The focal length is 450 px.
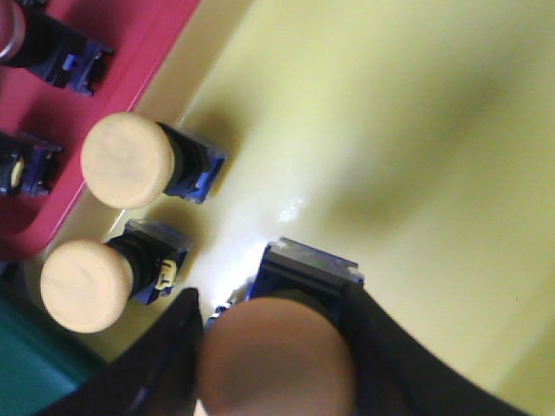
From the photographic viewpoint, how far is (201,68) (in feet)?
0.801

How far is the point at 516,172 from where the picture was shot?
0.224m

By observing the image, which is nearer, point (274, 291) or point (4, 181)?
point (274, 291)

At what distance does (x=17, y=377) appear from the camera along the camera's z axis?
0.199 meters

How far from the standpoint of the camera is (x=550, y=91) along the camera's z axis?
21.9cm

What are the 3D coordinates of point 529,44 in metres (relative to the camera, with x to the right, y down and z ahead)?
(0.122, -0.079, 0.219)

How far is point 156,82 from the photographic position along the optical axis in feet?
0.739

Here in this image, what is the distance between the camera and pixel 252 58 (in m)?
0.242

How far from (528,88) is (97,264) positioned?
215 mm

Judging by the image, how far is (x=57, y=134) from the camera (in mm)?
263

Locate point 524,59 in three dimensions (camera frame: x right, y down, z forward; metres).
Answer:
(0.120, -0.072, 0.220)

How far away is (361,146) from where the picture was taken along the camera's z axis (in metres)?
0.236

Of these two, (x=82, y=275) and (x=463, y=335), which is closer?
(x=82, y=275)

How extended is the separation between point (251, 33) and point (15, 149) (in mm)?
136

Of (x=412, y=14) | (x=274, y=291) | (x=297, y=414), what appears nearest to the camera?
(x=297, y=414)

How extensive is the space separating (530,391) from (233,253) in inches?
6.54

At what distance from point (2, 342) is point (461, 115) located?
242 mm
